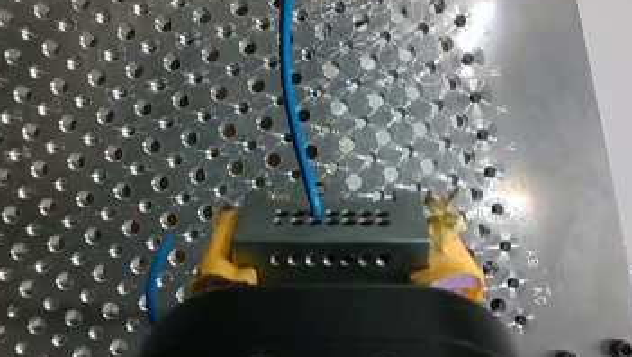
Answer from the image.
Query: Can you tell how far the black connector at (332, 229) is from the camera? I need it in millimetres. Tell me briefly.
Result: The camera is 123 mm from the black connector at (332, 229).
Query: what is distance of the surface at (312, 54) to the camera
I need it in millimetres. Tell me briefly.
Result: That's 285 mm.
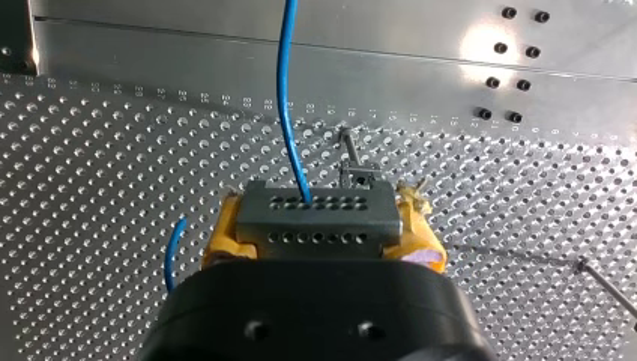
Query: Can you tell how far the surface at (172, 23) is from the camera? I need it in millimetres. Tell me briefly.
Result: The camera is 401 mm from the surface at (172, 23).
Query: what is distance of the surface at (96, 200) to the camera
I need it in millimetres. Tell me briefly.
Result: That's 469 mm.
